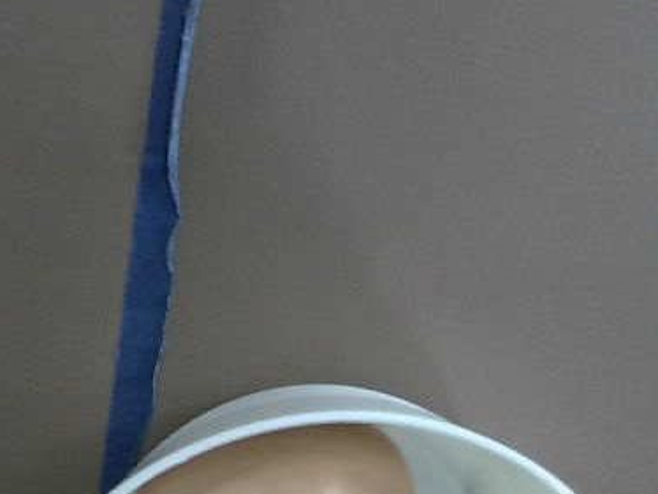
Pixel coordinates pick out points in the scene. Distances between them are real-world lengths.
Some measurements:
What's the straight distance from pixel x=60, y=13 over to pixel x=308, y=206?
About 0.066 m apart.
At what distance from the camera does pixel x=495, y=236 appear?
Somewhere near 0.186 m.
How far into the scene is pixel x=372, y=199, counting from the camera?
About 0.181 m.
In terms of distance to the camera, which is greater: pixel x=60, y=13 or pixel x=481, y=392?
Pixel x=481, y=392 is the farther one.
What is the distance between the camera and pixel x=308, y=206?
Maybe 0.179 m.
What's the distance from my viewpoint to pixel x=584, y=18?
Close to 0.180 m.
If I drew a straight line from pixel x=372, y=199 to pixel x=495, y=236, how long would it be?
I'd say 0.029 m.
